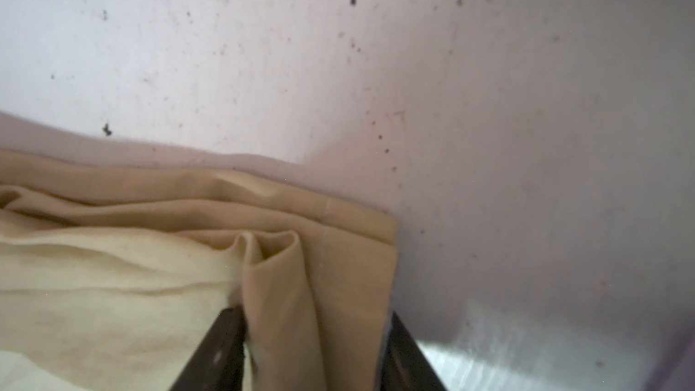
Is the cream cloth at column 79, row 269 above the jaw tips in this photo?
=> Yes.
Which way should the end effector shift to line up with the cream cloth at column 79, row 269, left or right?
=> Confirmed: left.
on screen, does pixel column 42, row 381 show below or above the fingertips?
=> In the camera image, pixel column 42, row 381 is below the fingertips.
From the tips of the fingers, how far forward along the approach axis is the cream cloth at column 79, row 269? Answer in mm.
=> 8 mm.
